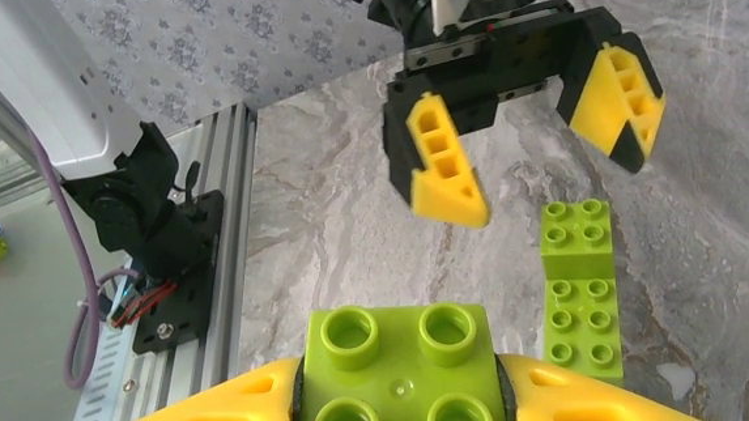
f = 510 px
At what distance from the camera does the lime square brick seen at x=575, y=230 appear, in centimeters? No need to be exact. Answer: Approximately 24 centimeters
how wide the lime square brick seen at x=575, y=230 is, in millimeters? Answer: Approximately 31 millimeters
